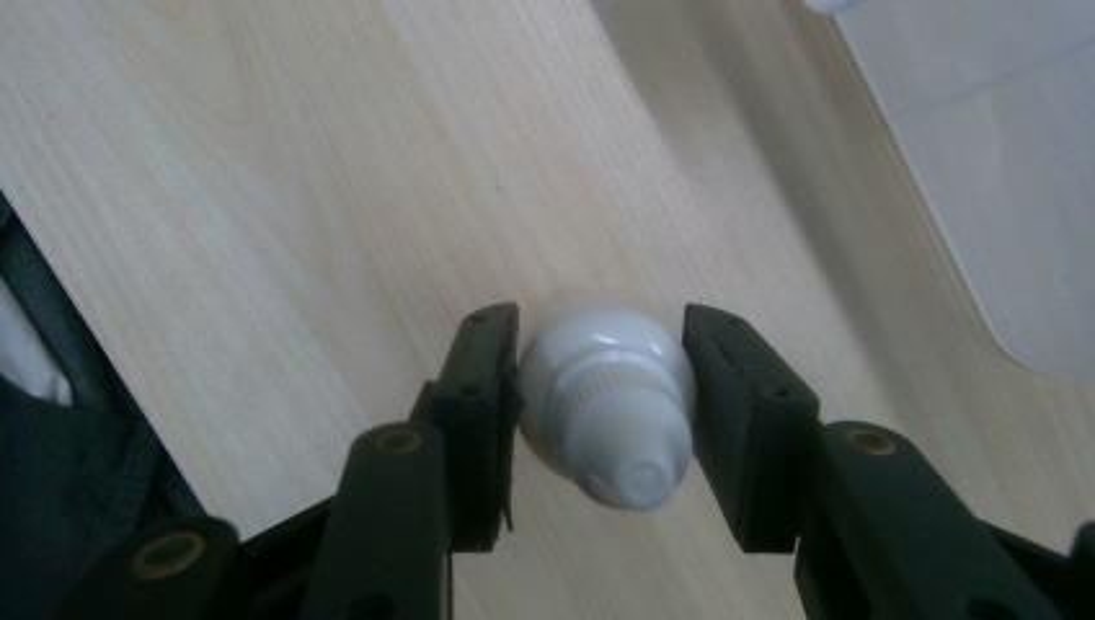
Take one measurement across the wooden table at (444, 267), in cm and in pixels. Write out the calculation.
Physical size ≈ 24.8 cm
Opposite edges: (51, 261), (955, 275)
Apparent size = √((955 - 51)² + (275 - 261)²) = 904 px
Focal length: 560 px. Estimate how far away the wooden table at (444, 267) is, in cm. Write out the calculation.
Distance = focal length · physical size / apparent size = 560 · 24.8 / 904 = 15.4 cm
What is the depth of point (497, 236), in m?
0.152
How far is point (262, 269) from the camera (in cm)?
15.0
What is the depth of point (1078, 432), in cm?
16.4
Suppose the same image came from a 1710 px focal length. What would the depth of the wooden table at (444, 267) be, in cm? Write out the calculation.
Distance = focal length · physical size / apparent size = 1710 · 24.8 / 904 = 46.9 cm
